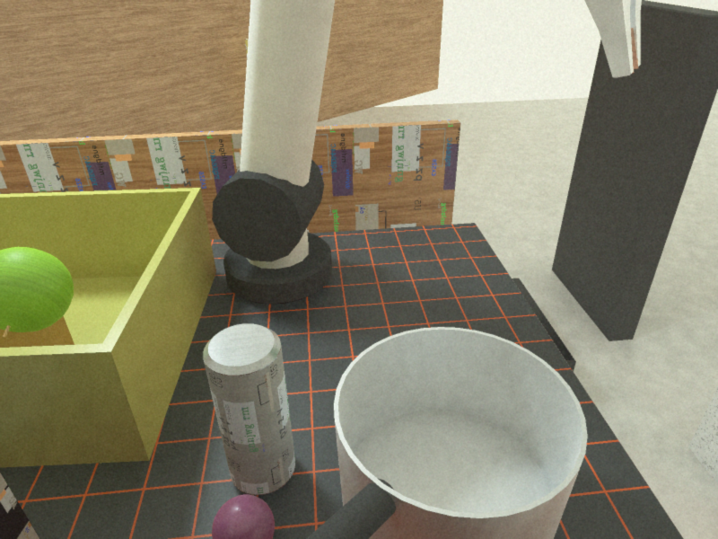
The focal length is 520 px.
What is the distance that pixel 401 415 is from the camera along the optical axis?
469 millimetres

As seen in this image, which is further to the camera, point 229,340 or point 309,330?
point 309,330

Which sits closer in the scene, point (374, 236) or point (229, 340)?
point (229, 340)

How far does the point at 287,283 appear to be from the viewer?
609 millimetres

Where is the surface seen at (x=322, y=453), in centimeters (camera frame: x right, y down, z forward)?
(-3.1, 15.6, 44.0)

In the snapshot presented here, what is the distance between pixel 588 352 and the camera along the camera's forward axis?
1.88 meters

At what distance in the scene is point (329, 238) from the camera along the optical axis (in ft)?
2.51

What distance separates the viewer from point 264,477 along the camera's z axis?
393 mm

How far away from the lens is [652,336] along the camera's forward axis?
1955mm

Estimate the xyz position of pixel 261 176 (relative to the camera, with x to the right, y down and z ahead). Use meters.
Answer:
(-0.104, -0.100, 0.554)

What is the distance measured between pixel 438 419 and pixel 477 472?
0.06 meters

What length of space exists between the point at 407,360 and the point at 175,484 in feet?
0.70

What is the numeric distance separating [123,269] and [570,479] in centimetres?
57.9

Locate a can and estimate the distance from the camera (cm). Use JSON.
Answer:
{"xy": [251, 406], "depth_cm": 35.3}

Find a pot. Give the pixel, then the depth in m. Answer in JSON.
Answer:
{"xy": [453, 440], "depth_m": 0.444}

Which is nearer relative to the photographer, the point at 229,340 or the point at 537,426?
the point at 229,340

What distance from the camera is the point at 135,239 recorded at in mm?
650

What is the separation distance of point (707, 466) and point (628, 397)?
295 mm

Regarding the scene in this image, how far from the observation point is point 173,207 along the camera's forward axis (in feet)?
2.06
